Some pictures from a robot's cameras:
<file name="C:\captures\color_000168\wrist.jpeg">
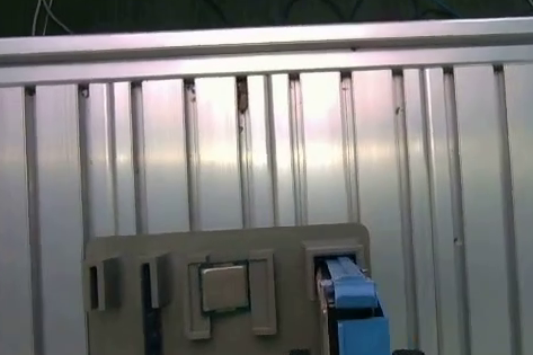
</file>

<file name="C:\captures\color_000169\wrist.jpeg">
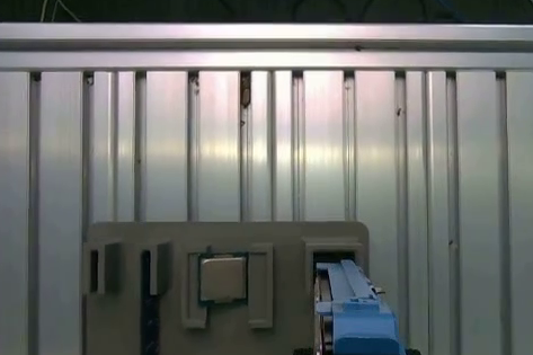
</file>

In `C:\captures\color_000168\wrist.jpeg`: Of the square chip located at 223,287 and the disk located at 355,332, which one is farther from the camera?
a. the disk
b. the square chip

b

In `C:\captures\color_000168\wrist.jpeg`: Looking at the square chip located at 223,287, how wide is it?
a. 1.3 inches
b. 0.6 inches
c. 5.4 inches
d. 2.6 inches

a

